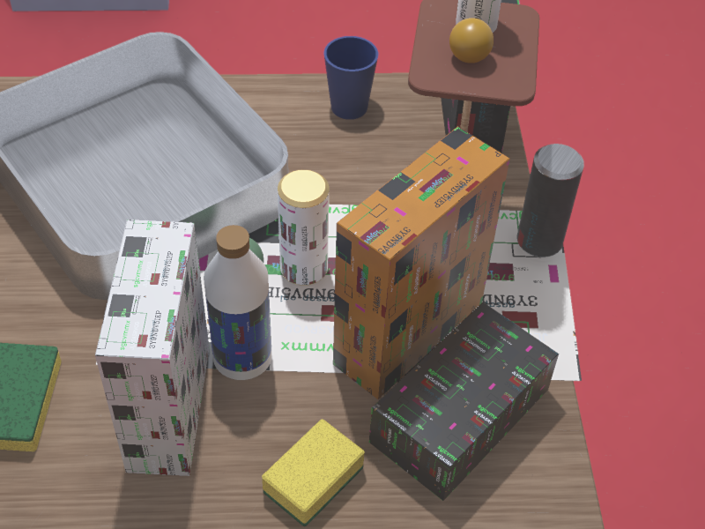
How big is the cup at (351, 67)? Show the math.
Actual size ≈ 10.2 cm
Edges: (351, 36), (351, 119)
Apparent size = 119 − 36 = 83 px
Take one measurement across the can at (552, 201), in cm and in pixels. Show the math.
Actual size ≈ 5.1 cm
Edges: (526, 194), (572, 206)
Apparent size = √((572 − 526)² + (206 − 194)²) = 48 px
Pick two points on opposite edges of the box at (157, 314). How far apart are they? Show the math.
Actual size ≈ 24.8 cm
Edges: (133, 473), (172, 222)
Apparent size = √((172 − 133)² + (473 − 222)²) = 254 px
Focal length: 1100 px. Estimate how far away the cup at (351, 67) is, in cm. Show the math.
Distance from the camera = focal length × actual size / apparent size = 1100 × 10.2 / 83 = 135.2 cm
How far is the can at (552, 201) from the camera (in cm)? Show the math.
Distance from the camera = focal length × actual size / apparent size = 1100 × 5.1 / 48 = 116.9 cm
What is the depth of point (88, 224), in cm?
125.7
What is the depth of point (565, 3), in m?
2.991
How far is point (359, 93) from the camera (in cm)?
134.9
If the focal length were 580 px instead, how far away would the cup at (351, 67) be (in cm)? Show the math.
Distance from the camera = focal length × actual size / apparent size = 580 × 10.2 / 83 = 71.3 cm
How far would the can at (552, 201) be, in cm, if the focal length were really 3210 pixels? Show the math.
Distance from the camera = focal length × actual size / apparent size = 3210 × 5.1 / 48 = 341.1 cm
